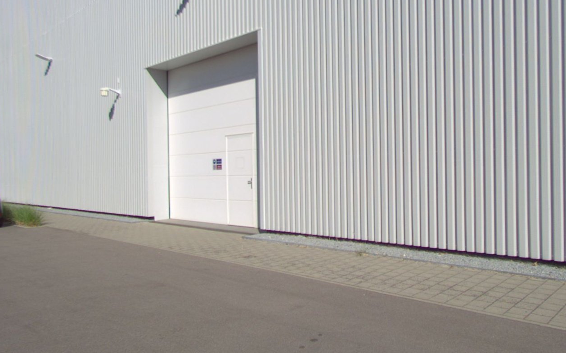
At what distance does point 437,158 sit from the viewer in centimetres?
673

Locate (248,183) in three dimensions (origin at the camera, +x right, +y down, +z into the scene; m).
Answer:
(-0.81, 0.17, 11.08)

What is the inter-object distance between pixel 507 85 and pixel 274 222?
5209 millimetres

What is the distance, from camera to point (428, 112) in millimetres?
6806

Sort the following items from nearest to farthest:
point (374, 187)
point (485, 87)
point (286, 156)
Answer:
point (485, 87) → point (374, 187) → point (286, 156)

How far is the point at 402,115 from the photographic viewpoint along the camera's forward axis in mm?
7152

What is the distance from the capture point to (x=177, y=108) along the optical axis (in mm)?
13429

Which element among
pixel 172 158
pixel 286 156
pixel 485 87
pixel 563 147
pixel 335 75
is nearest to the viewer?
pixel 563 147

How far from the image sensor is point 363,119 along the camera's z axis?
771 centimetres

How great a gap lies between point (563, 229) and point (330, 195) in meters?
3.92

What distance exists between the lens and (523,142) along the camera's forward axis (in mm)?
5769

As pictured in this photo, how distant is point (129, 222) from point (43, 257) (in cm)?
478

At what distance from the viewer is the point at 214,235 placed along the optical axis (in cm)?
1024

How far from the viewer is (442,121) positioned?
262 inches

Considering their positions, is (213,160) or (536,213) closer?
(536,213)

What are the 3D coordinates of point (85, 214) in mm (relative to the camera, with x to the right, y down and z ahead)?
(-7045, 1307, 16874)

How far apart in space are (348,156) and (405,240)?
5.83 feet

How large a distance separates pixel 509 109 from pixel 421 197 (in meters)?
1.85

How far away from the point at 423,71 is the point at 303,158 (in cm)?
292

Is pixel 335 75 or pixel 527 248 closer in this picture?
pixel 527 248

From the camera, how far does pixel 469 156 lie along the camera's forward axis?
638 cm

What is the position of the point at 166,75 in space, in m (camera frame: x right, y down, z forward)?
(-3.47, -2.95, 13.82)

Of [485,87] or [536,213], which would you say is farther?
[485,87]
